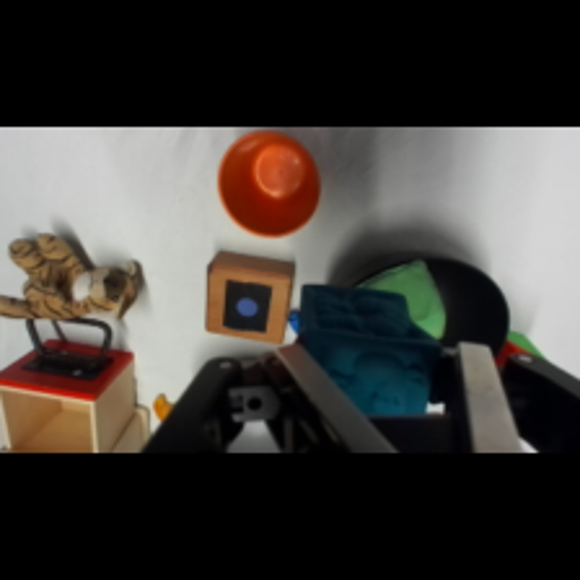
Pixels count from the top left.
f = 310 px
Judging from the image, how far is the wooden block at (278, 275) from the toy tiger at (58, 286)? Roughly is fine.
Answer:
23 centimeters.
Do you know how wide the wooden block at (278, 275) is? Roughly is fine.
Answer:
9 centimeters.
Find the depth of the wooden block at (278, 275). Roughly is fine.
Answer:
32 centimeters.
